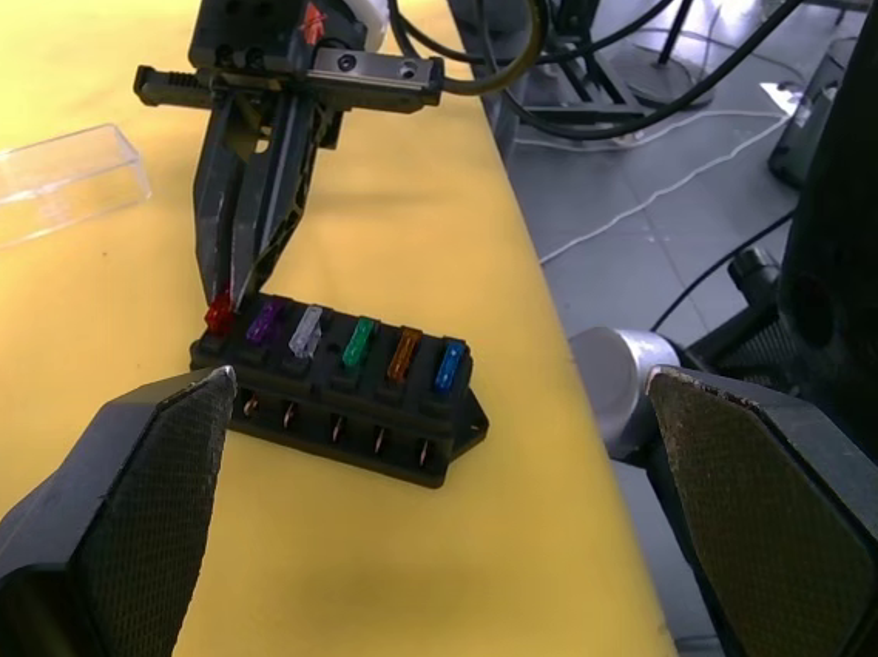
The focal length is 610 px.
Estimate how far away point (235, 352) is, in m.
0.20
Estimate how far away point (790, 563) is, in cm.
6.8
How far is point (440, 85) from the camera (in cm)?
19.8
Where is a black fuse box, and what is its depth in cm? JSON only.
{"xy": [403, 431], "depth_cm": 19.0}
